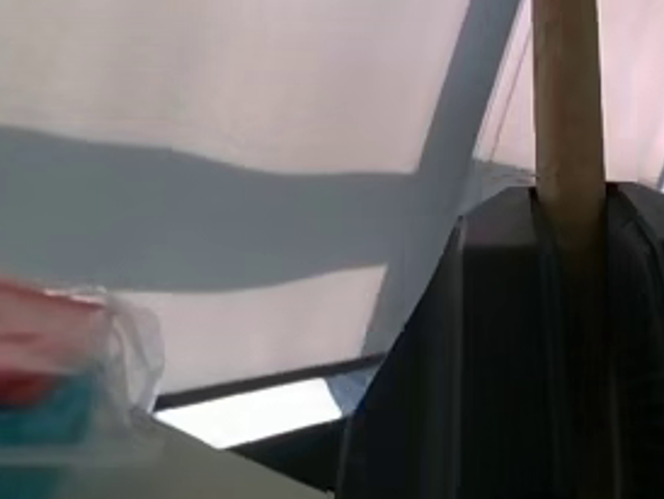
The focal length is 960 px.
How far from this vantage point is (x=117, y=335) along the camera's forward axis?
0.699 meters

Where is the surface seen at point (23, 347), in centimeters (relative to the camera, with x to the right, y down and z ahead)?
(-18.2, 5.7, 61.9)

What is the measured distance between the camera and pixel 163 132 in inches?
49.27

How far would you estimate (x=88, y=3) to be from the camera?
1.091 metres

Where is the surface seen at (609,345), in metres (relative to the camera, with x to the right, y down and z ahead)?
(0.025, 0.009, 0.086)

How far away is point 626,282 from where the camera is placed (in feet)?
0.258

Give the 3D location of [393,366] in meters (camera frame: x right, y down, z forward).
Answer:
(0.005, 0.009, 0.073)

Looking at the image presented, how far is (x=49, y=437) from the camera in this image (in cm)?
56.7

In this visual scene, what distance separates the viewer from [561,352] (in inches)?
2.63

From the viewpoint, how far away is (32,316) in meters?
0.695

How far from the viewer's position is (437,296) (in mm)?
76

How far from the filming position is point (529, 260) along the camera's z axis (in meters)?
0.074
